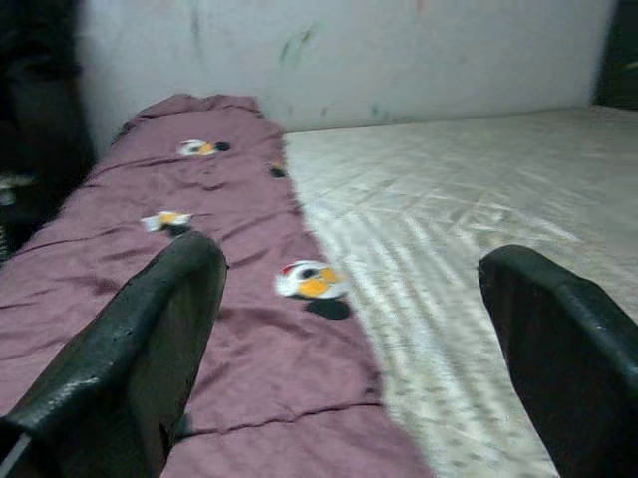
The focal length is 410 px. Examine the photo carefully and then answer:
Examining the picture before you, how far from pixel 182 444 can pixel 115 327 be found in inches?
11.11

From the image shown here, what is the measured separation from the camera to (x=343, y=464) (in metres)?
0.28

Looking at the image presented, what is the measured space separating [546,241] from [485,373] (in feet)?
1.02

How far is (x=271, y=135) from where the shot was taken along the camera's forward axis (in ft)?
3.88

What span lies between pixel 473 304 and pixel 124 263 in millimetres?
467

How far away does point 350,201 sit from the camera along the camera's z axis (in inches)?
31.60

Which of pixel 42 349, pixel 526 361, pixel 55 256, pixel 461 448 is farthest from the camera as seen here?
pixel 55 256

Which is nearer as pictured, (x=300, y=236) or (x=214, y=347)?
(x=214, y=347)

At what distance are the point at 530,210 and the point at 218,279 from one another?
0.73 metres

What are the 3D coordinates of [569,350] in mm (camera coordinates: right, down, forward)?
(43, 20, 70)

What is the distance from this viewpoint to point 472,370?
1.273 feet

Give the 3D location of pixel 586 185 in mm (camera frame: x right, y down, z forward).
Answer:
(531, -100, 811)

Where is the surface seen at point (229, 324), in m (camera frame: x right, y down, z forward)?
(-0.097, 0.095, 0.438)

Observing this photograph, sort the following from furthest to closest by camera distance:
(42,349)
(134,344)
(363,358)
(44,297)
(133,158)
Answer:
1. (133,158)
2. (44,297)
3. (42,349)
4. (363,358)
5. (134,344)

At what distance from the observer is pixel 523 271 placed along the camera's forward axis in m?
0.08

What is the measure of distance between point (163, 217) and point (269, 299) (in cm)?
32.5

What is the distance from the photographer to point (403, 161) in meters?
1.02

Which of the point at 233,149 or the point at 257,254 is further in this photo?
the point at 233,149

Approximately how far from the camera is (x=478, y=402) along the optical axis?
0.35m

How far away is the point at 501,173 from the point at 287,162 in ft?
1.71

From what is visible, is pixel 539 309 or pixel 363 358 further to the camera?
pixel 363 358

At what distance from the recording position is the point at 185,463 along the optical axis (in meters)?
0.28

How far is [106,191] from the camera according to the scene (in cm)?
86.7
